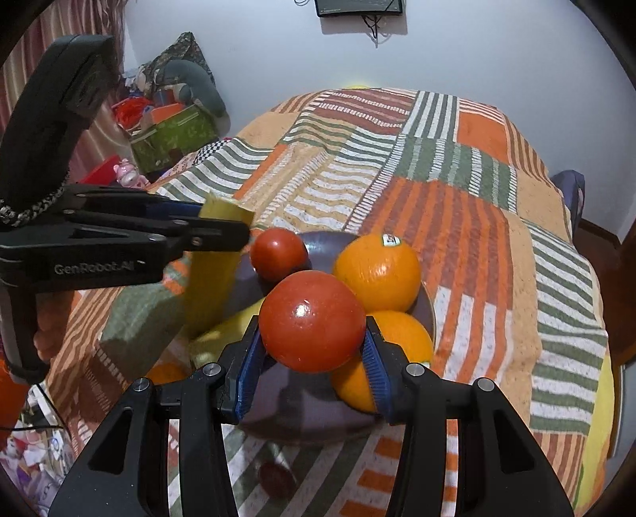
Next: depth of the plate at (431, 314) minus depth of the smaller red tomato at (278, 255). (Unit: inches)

around -1.4 inches

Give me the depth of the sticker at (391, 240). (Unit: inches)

around 6.4 inches

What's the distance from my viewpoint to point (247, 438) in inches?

around 5.2 inches

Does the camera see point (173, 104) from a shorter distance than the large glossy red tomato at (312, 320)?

no

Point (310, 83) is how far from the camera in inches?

around 41.3 inches

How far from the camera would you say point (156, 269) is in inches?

around 3.1 inches

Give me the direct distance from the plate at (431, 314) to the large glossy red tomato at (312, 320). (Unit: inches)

around 4.5 inches

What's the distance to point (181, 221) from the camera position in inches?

around 4.3 inches

